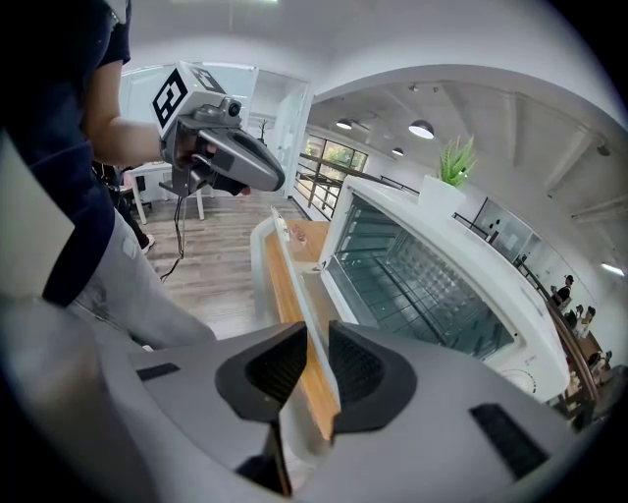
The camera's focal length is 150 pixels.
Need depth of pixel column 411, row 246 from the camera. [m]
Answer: About 0.404 metres
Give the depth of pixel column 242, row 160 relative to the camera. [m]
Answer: About 0.124 metres
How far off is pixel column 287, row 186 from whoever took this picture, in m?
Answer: About 3.170 metres
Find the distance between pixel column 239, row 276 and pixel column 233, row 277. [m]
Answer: About 0.062 metres
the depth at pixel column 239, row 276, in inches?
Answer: About 48.9 inches
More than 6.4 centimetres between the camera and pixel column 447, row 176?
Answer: Yes
